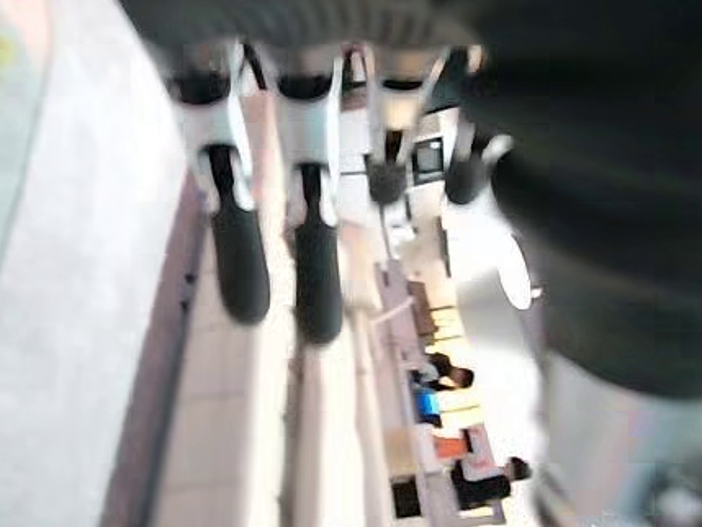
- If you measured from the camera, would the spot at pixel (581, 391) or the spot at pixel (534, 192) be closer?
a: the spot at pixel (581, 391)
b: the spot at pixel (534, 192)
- b
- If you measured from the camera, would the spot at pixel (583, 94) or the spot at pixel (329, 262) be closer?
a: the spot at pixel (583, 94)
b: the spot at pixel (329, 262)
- a
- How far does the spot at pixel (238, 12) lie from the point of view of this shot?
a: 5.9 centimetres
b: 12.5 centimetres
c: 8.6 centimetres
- a
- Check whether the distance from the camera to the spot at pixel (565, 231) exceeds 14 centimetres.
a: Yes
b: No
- b
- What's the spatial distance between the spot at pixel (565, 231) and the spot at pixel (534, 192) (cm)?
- 0.6 centimetres.
